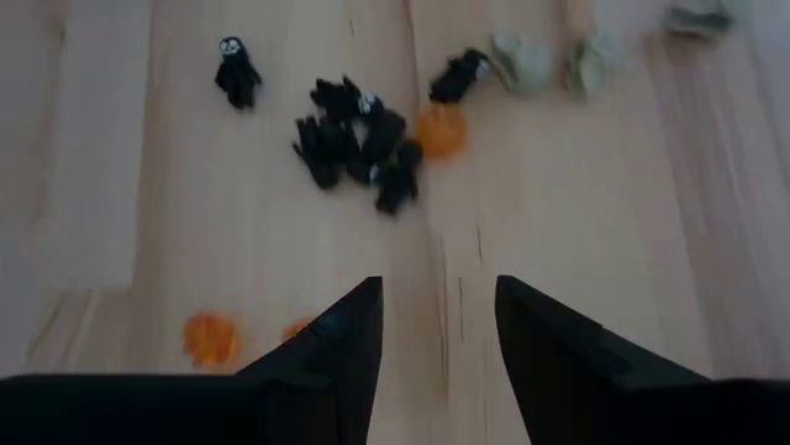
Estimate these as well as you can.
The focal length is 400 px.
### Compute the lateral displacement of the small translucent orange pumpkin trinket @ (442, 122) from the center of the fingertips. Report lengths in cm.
right 1.1 centimetres

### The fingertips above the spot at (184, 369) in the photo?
yes

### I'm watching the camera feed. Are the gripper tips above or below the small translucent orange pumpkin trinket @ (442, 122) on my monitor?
below

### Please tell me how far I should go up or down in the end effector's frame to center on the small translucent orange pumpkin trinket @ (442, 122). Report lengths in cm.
up 3.5 centimetres

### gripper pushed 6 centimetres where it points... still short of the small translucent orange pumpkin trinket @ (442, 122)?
yes

